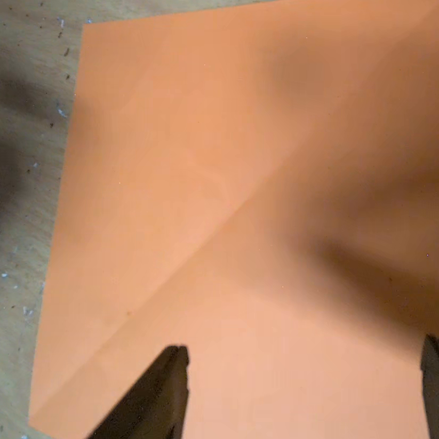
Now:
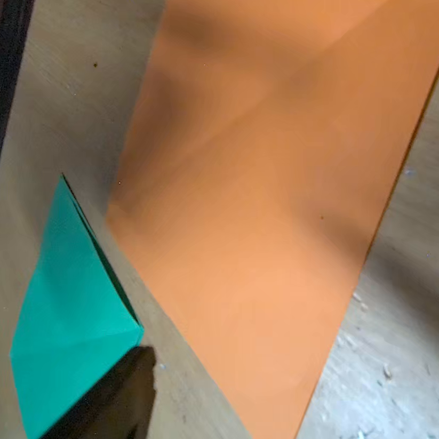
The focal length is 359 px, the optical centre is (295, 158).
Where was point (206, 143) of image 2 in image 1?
[62, 191]
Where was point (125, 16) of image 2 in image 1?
out of view
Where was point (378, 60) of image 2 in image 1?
[220, 106]
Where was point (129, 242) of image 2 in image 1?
out of view
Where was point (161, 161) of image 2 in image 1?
[6, 217]
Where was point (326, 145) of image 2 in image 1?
[183, 179]
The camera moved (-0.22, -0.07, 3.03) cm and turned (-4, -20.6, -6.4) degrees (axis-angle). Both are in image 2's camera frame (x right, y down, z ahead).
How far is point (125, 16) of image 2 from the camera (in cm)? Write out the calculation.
Same point in image 1: out of view, so can't triangulate
Estimated depth ≈ 26.6 cm
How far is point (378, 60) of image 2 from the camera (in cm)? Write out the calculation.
Same point in image 1: (220, 106)
Lens distortion: small, but non-square pixels can throw off triangulation
Estimated depth ≈ 12.4 cm
